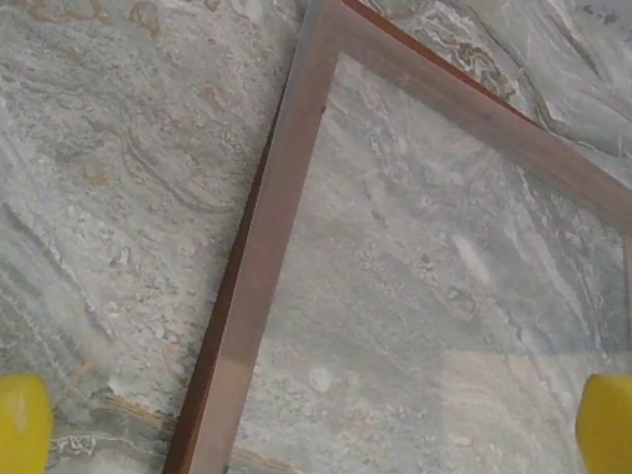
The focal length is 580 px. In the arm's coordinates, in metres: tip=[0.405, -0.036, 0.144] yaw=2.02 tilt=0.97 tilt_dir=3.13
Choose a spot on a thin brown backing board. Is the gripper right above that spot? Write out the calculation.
Thin brown backing board: at (343, 25)
Going straight down, the gripper lands at: (108, 414)
Offset right in the picture ≈ 0.096 m
Offset up in the picture ≈ 0.191 m
Picture right, in the arm's axes = (cos(yaw), sin(yaw)) = (cos(2.02), sin(2.02)) = (-0.434, 0.901)
Picture up, in the arm's axes = (-sin(yaw), cos(yaw)) = (-0.901, -0.434)
Move = offset right × picture right + offset up × picture up = 0.096 × (-0.434, 0.901) + 0.191 × (-0.901, -0.434) = (-0.214, 0.004) m
Goal = tip + move = (0.405, -0.036) + (-0.214, 0.004) = (0.191, -0.032) m
Distance to move = √((-0.214)² + 0.004²) = 0.214 m
Lined up (within 0.02 m)? 0.214 ≥ 0.02, so no
